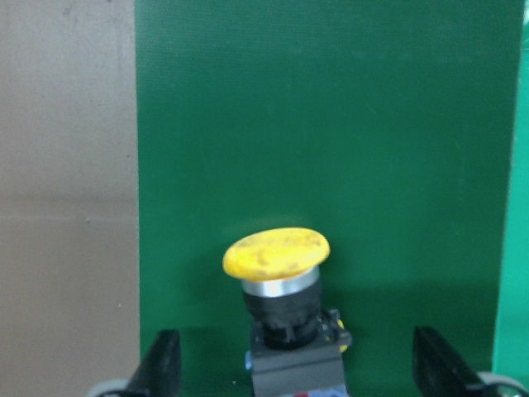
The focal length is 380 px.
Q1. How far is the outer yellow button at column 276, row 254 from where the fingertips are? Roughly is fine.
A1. ~0.05 m.

